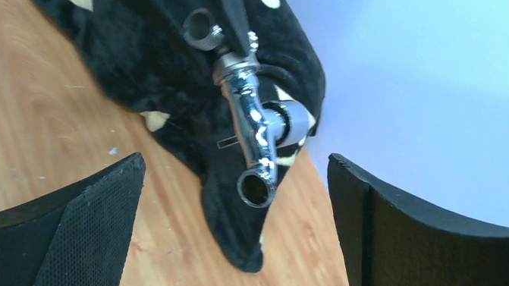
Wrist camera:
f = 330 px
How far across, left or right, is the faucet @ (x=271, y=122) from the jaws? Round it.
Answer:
Right by 2 cm.
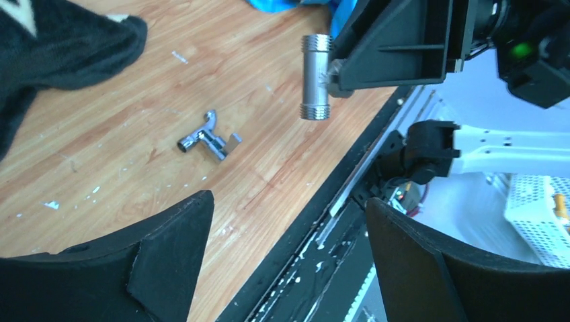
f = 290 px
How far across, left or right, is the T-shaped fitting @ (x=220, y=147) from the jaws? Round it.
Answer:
Left by 10 cm.
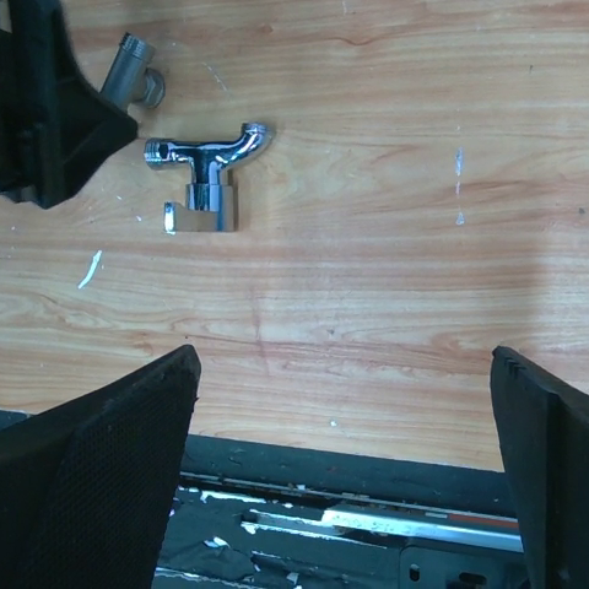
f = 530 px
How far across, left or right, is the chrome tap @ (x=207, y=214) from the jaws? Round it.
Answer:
Left by 9 cm.
